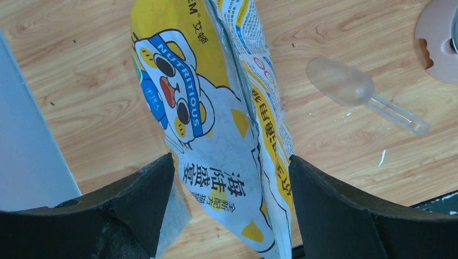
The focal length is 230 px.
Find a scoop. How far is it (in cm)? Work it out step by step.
Position in the image: (345, 83)
Edge pixels: (307, 69), (410, 112)
Size in the image = sqrt((410 - 307)^2 + (112 - 69)^2) = 112 px
Actual size: about 20.3 cm
Depth = focal length * actual size / size in the image = 230 * 20.3 / 112 = 41.7 cm
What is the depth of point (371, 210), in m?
0.069
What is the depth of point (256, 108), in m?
0.182
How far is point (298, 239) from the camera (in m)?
0.454
